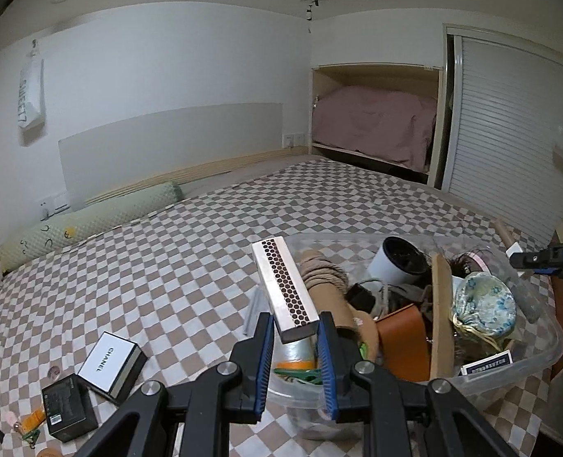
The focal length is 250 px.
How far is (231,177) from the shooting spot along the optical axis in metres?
1.220

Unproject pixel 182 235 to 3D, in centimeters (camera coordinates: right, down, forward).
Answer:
(-32.3, 1.7, 78.1)

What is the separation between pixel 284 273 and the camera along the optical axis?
0.442 ft

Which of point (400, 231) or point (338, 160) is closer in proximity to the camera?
point (400, 231)

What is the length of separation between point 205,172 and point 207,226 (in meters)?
0.479

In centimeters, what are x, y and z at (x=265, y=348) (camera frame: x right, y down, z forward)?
(-0.7, 4.6, 8.9)

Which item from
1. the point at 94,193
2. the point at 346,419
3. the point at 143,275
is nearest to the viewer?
the point at 346,419

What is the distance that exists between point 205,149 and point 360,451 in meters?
1.248

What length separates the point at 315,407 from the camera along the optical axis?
15.0cm

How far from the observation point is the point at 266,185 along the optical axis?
1132 millimetres

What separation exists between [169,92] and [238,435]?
3.930 feet

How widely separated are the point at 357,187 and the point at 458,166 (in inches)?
19.74

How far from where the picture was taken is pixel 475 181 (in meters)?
0.865

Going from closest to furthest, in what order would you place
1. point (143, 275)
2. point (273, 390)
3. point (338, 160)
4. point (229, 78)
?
1. point (273, 390)
2. point (143, 275)
3. point (229, 78)
4. point (338, 160)

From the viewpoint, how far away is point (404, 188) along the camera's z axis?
105.6cm

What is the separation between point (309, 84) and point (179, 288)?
1390 millimetres

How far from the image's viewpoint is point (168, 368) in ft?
1.178

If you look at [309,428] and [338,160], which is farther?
[338,160]

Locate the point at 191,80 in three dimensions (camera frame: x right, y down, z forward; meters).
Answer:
(-0.413, -0.689, 0.964)

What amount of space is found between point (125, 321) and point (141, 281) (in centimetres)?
14.3

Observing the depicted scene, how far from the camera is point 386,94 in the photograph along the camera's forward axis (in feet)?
3.641

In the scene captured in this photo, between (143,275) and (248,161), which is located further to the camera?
(248,161)

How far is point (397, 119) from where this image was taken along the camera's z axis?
3.467ft
